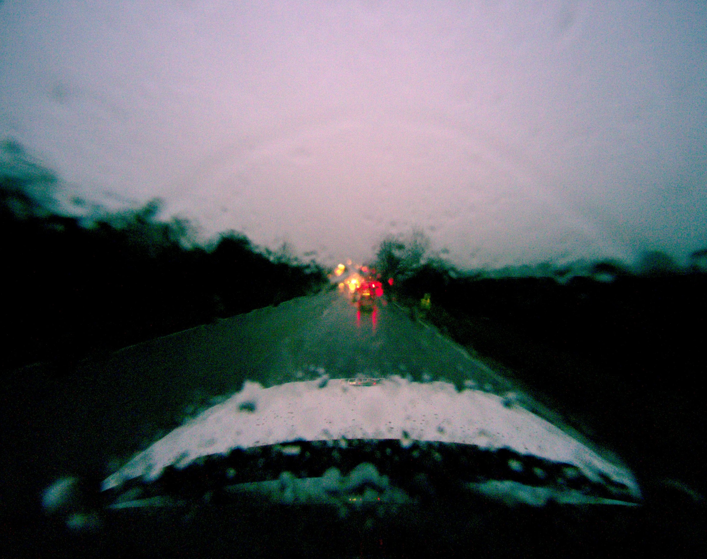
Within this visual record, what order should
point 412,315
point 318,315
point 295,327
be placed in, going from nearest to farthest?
point 295,327 < point 412,315 < point 318,315

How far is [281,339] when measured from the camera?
6.94 metres

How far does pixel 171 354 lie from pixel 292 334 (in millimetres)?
2860

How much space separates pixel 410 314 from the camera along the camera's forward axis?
11.3 metres

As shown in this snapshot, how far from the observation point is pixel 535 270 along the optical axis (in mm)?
10983

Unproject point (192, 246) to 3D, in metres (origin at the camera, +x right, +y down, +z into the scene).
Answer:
(-10.32, -1.95, 16.41)

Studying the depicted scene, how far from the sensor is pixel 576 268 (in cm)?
838

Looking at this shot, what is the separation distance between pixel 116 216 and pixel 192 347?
1482 centimetres

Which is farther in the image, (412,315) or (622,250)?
(412,315)

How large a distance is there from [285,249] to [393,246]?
63.9ft

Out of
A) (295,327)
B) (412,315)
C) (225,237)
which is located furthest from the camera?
(225,237)

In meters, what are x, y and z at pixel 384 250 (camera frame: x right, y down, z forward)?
(4.73, -4.96, 48.16)

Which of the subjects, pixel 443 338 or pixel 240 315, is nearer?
pixel 443 338

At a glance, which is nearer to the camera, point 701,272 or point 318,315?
point 701,272

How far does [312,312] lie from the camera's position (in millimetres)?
12668

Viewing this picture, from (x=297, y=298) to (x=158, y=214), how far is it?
11.7 metres

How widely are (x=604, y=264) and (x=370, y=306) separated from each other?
13537 millimetres

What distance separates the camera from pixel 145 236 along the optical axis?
14.6m

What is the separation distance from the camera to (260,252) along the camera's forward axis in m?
28.9

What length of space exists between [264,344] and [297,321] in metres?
3.26

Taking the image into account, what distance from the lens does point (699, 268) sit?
493cm

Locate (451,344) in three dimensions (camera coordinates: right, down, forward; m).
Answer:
(2.20, 1.54, 6.26)

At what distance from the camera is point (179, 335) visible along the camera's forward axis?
812cm
